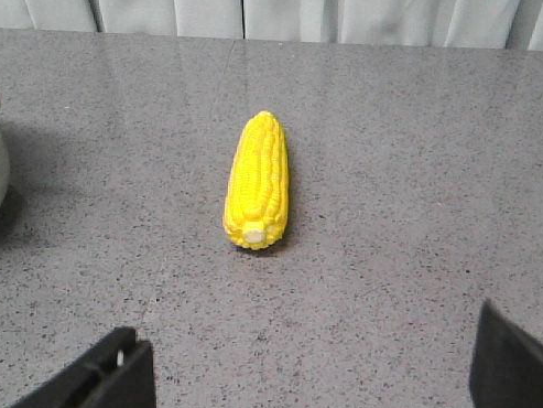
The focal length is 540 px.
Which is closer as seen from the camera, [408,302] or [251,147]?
[408,302]

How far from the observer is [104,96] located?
62.4 centimetres

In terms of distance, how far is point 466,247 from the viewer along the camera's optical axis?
16.98 inches

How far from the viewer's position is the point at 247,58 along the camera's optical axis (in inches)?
27.53

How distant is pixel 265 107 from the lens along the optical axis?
605mm

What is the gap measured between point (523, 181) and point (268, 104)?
11.00 inches

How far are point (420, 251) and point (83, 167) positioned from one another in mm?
317

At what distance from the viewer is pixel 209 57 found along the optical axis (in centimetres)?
69.9

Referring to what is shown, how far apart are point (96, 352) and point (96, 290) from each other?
0.319 m

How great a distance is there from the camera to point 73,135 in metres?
0.562

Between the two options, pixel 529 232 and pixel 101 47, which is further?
pixel 101 47

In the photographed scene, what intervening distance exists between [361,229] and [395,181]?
78 millimetres

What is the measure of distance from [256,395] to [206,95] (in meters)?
0.384

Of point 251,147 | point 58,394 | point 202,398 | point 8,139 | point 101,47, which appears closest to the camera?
point 58,394

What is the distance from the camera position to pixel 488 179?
0.501 m

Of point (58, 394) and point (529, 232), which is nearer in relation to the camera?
point (58, 394)

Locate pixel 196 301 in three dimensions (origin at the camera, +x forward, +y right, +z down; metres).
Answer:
(0.392, -0.054, 0.070)

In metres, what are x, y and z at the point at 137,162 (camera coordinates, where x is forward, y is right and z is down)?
(0.526, -0.128, -0.039)

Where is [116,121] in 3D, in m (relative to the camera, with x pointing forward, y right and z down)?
(0.583, -0.162, -0.086)

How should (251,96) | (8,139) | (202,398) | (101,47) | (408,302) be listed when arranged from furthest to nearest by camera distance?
1. (101,47)
2. (251,96)
3. (8,139)
4. (408,302)
5. (202,398)

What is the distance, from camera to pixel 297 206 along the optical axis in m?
0.474

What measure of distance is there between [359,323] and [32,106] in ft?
1.434

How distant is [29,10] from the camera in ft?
2.444
